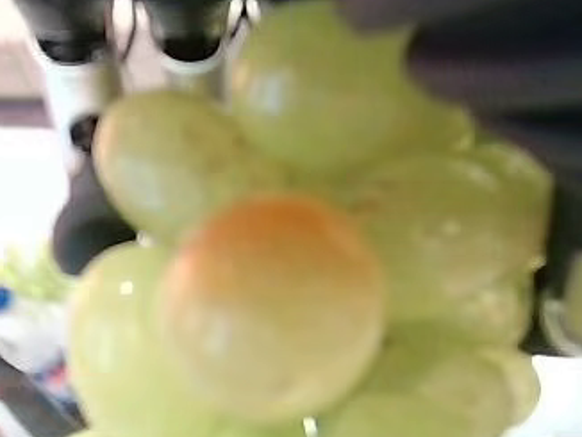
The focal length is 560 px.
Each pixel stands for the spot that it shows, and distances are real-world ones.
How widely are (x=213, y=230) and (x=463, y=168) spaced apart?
0.115 feet

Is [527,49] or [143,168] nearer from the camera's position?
[527,49]

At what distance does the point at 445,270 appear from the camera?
7.4 cm

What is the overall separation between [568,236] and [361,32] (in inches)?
1.57

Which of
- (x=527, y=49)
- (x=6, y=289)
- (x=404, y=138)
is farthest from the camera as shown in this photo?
(x=6, y=289)

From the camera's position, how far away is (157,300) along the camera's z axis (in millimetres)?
71

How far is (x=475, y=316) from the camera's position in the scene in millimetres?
81

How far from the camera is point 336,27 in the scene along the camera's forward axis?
0.075m

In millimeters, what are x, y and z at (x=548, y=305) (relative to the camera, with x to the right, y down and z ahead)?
(40, 14, 88)

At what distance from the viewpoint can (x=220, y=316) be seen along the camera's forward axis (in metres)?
0.060

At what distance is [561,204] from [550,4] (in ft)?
0.108

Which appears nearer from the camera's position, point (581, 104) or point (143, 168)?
point (581, 104)

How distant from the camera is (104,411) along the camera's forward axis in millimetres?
75

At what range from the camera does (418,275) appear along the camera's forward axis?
0.242 ft

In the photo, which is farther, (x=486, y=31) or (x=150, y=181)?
(x=150, y=181)

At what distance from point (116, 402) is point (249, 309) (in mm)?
30

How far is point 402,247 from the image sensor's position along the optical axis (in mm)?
73

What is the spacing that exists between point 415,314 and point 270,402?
27 mm

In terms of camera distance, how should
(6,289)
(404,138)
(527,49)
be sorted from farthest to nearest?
(6,289)
(404,138)
(527,49)

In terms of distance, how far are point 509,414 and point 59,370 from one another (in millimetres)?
613

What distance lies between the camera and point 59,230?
0.327 ft

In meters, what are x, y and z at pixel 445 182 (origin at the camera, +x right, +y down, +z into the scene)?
(0.020, -0.004, 0.076)

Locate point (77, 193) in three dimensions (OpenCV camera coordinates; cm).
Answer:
(-4.0, -0.5, 10.1)
